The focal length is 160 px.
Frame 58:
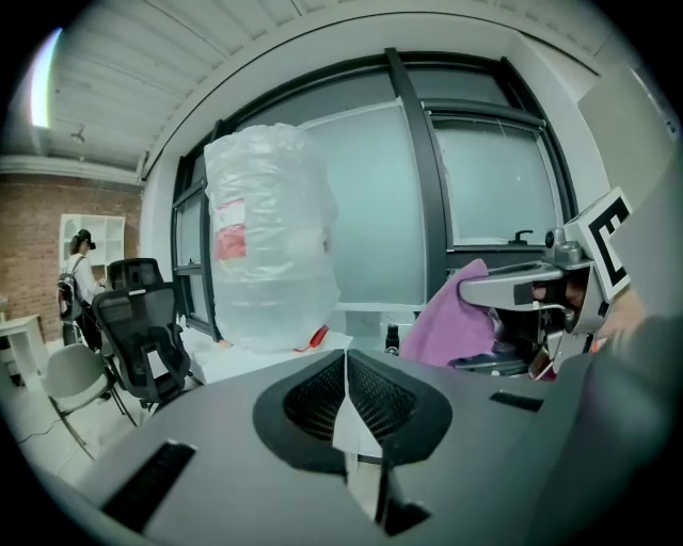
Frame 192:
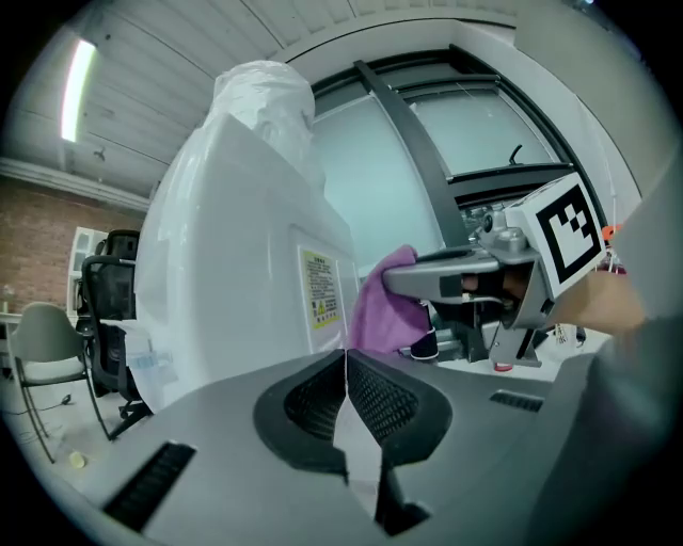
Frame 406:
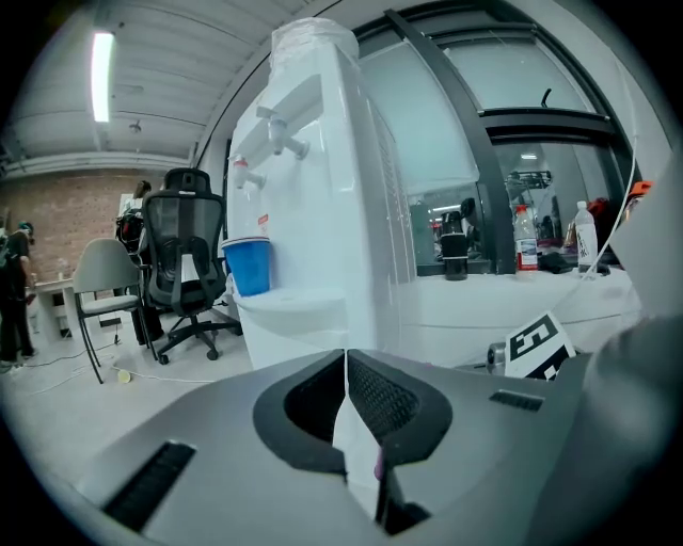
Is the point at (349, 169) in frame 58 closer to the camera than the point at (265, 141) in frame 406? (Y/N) N.
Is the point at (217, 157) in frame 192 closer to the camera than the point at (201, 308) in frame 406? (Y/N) Y.
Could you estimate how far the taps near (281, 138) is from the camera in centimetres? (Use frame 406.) 15.6 centimetres.
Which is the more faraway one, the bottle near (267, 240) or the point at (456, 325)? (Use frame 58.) The bottle near (267, 240).
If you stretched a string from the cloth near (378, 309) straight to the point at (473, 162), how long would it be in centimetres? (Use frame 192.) 86.1 centimetres.
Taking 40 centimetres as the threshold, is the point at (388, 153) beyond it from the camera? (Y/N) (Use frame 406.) N.
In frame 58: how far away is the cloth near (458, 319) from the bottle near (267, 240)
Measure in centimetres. 27.4 centimetres.
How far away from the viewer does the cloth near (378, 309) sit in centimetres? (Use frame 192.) 15.9 centimetres.
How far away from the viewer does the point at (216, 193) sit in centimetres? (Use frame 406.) 178.1 centimetres.
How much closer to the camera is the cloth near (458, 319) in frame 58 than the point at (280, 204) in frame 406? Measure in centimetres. 8.9 centimetres.
